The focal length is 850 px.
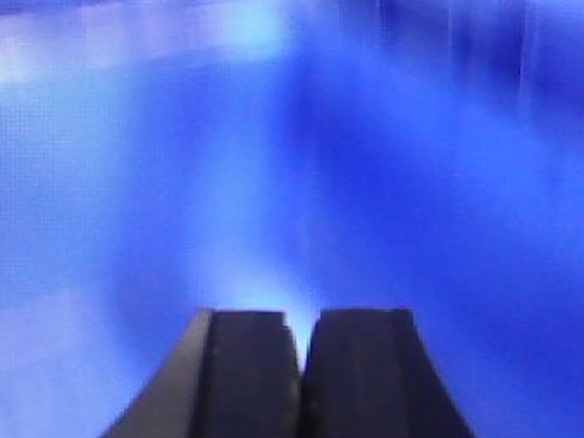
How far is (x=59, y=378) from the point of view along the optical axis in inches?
18.16

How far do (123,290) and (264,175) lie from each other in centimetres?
10.7

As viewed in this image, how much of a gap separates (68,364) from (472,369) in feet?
0.70

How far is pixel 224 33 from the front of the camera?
18.45 inches

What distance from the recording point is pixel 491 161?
40.3 centimetres

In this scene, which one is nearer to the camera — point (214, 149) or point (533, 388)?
point (533, 388)

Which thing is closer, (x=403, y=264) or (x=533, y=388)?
(x=533, y=388)

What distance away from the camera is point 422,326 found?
48.2 cm

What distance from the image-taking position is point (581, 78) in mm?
522

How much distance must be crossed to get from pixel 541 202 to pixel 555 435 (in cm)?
11.3

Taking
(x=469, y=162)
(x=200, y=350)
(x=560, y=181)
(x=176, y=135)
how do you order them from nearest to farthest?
(x=200, y=350) → (x=560, y=181) → (x=469, y=162) → (x=176, y=135)

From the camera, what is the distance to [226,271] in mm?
531

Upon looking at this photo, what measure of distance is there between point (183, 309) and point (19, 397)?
0.11 meters

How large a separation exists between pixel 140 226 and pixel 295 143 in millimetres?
105

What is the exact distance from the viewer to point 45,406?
1.467 feet

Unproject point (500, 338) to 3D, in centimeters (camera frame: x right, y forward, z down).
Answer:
(10.3, 42.9, 5.8)

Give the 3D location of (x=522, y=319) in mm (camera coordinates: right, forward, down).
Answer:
(109, 412, 47)

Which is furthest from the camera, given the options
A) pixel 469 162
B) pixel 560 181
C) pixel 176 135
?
pixel 176 135

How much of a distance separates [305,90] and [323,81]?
12 millimetres

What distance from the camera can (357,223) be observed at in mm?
514

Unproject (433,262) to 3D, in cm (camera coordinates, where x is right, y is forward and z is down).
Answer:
(7.6, 46.2, 2.3)

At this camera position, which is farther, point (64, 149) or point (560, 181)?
point (64, 149)

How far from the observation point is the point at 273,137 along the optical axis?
0.51 metres
